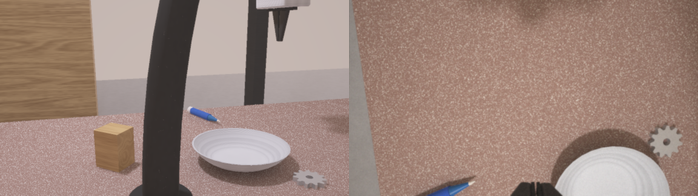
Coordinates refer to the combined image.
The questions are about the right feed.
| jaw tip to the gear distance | 30 centimetres. |
